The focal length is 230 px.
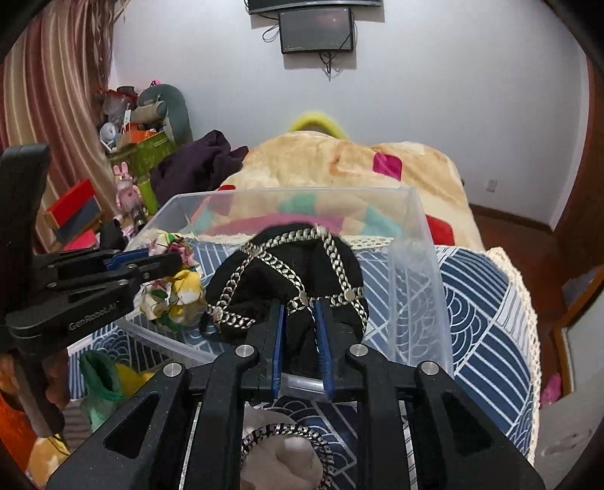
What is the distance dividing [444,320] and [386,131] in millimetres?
1416

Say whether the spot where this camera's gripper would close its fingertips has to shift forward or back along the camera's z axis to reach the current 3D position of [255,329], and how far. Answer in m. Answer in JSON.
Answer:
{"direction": "back", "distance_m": 0.037}

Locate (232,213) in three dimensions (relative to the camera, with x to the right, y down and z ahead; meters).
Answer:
(-0.069, -0.041, 0.247)

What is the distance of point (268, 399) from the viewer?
2.55 inches

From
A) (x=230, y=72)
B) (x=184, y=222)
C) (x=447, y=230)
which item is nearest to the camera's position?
(x=184, y=222)

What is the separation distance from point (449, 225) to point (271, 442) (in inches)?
19.64

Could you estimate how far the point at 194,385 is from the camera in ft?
0.209

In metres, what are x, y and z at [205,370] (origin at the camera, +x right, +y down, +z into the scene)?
(-0.032, 0.043, 0.071)

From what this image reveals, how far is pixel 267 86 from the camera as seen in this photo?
1.158m

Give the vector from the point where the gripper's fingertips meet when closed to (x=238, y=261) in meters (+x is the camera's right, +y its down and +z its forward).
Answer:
(-0.035, -0.030, 0.008)

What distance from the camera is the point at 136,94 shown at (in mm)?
1181

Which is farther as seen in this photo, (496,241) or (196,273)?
(496,241)

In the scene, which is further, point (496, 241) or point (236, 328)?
point (496, 241)

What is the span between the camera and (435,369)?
0.202ft

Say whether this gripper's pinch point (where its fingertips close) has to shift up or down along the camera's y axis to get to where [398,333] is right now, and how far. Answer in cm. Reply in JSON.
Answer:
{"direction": "down", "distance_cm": 2.8}

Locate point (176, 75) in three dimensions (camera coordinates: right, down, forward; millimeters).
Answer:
(-837, -1233, 1139)

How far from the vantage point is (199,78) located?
3.784 ft

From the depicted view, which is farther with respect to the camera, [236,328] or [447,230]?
[447,230]

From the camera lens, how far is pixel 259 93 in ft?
3.928

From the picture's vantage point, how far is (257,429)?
0.299ft

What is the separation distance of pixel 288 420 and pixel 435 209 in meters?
0.531

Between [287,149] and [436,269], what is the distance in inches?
24.67

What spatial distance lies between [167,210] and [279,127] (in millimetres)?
1337

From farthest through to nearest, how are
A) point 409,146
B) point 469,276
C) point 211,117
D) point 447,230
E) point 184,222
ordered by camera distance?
1. point 211,117
2. point 409,146
3. point 447,230
4. point 184,222
5. point 469,276

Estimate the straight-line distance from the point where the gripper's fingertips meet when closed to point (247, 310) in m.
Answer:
0.028

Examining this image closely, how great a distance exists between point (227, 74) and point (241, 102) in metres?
0.230

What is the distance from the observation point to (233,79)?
1.144 m
